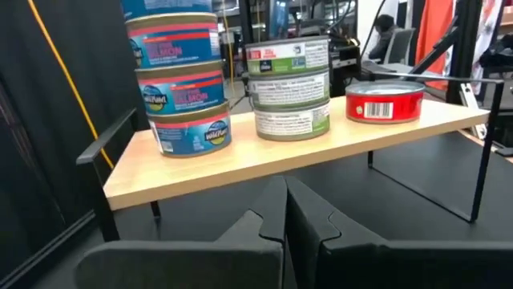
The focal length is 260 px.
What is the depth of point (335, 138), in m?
0.266
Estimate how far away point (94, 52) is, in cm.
163.4
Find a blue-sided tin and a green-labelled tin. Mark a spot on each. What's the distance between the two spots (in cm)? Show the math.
Blue-sided tin: at (180, 88), depth ~ 23.3 cm
Green-labelled tin: at (296, 55), depth ~ 23.8 cm
Difference across the image ~ 11.0 cm
Depth difference = 23.8 - 23.3 = 0.5 cm
Total distance = sqrt(difference across the image**2 + depth difference**2) = sqrt(11.0**2 + 0.5**2) = 11.0 cm
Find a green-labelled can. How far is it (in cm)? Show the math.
Location: (284, 124)
Edge pixels: (256, 126), (329, 118)
Span in the image = sqrt((329 - 256)**2 + (126 - 118)**2) = 73 px
Actual span ~ 8.0 cm
Distance = focal length * actual span / span in the image = 260 * 8.0 / 73 = 28.5 cm
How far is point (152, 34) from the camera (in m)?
0.216
